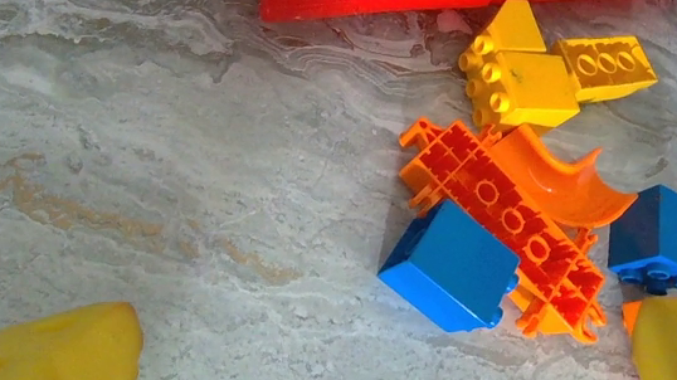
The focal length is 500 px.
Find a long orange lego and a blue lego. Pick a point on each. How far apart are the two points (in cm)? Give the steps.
Long orange lego: pixel (503, 219), depth ≈ 20.8 cm
Blue lego: pixel (453, 269), depth ≈ 18.0 cm
Difference in the image plane ≈ 2.9 cm
Depth difference = 20.8 − 18.0 = 2.8 cm
Distance = √(difference in the image plane² + depth difference²) = √(2.9² + 2.8²) = 4.0 cm
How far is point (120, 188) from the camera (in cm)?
18.1
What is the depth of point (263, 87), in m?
0.218
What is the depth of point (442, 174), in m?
0.208
